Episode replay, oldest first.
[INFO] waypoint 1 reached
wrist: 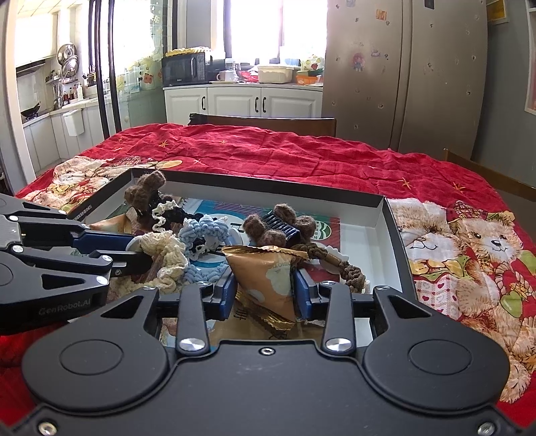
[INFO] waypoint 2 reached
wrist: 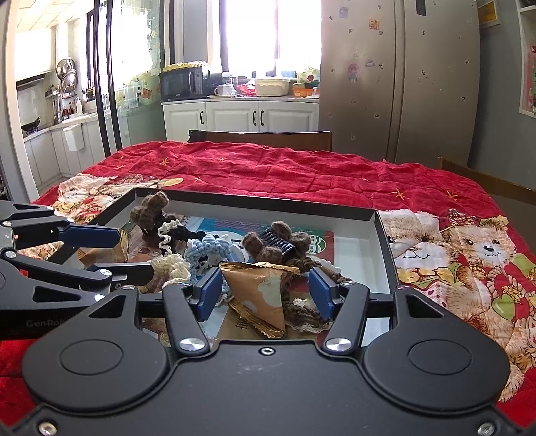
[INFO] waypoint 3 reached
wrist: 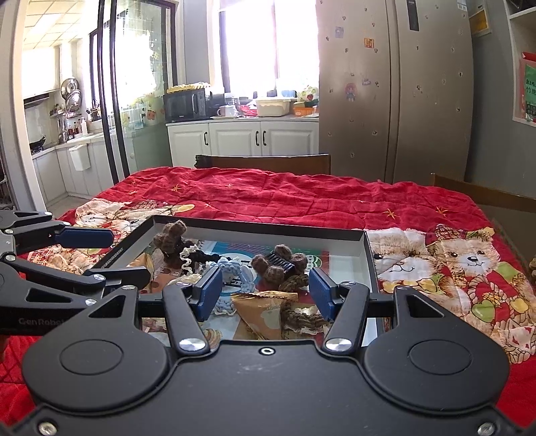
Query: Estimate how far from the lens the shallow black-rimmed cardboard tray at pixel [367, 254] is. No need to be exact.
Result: 11 inches.
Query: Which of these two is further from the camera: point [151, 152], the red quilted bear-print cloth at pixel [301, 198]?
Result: Point [151, 152].
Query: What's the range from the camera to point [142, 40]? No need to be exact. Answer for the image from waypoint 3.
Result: 65 inches.
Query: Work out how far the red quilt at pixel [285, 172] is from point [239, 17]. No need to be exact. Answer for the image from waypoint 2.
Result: 86 inches.
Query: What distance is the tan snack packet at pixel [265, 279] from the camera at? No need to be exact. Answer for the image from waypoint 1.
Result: 5 inches.
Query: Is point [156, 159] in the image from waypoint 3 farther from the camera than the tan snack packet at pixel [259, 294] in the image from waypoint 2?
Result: Yes.
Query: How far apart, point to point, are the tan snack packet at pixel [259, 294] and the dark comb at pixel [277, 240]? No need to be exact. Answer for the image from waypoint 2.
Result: 3 inches.
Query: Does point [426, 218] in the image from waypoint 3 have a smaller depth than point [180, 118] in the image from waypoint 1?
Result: Yes.
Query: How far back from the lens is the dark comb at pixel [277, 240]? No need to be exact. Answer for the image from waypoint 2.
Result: 9 inches.
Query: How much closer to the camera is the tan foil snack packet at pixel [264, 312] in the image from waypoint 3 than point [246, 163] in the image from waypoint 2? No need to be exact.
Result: 11 inches.
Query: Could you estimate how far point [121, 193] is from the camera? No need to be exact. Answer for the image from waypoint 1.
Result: 11 inches.
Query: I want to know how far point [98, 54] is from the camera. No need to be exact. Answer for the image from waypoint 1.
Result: 47 inches.
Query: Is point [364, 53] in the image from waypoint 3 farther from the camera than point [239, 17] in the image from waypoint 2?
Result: No.
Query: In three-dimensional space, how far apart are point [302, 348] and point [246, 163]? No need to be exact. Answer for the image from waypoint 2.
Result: 18 inches.
